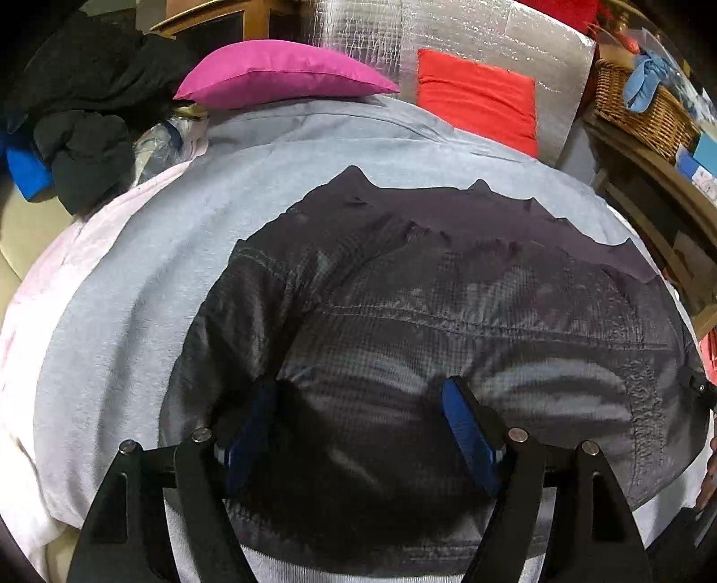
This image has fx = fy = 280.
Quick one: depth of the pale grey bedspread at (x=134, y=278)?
About 0.197 meters.

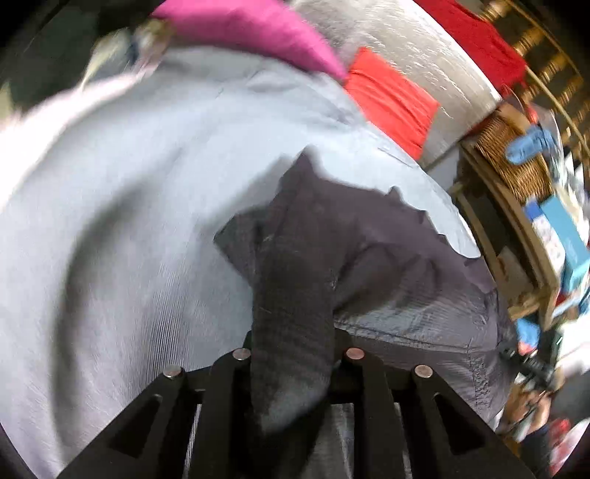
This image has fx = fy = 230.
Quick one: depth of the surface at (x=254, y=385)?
About 0.070 meters.

